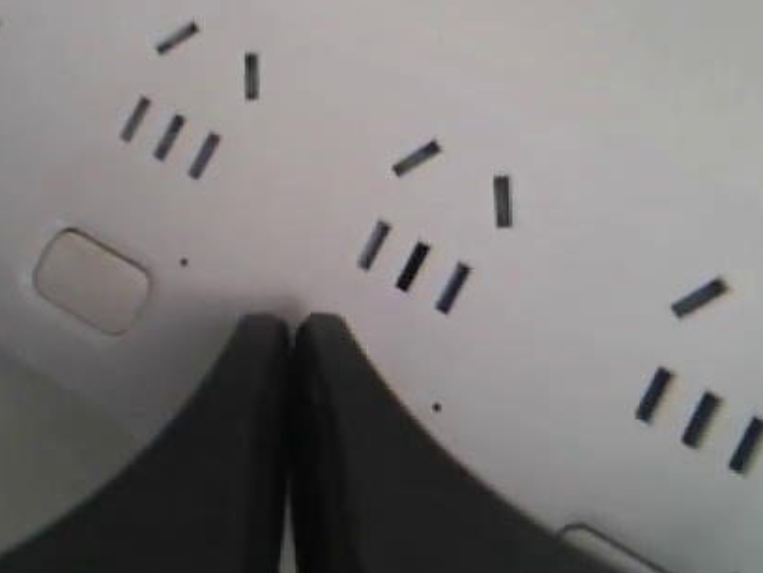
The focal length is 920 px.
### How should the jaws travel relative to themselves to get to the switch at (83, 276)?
left: 1.2 in, up: 0.4 in, forward: 0.9 in

